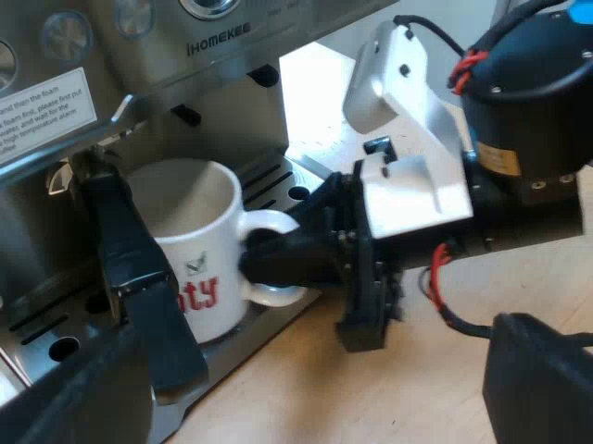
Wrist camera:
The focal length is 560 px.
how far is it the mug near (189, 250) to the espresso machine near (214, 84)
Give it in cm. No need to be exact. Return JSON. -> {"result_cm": 9}
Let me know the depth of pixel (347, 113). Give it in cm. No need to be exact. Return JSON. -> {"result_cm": 27}
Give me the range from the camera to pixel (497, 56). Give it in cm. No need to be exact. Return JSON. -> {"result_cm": 24}
